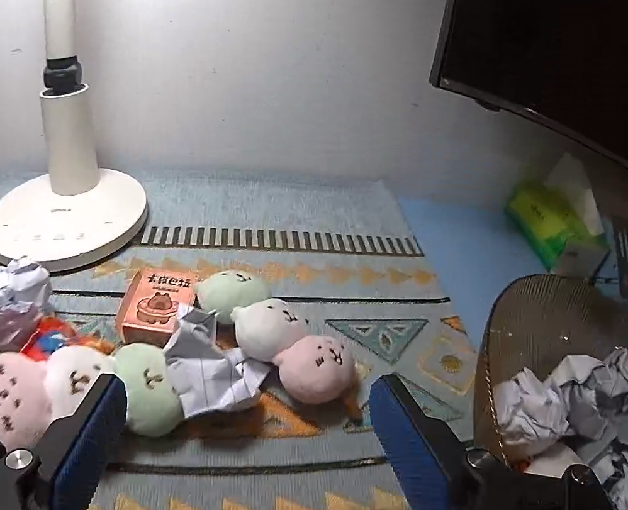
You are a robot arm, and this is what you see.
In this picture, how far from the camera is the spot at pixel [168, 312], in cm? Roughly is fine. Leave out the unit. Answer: 22
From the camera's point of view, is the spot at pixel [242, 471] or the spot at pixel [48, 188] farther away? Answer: spot at pixel [48, 188]
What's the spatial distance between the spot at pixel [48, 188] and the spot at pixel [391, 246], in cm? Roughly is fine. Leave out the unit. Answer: 33
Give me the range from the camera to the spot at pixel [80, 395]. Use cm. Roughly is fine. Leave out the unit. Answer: 14
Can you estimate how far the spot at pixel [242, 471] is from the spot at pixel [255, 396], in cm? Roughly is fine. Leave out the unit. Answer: 4
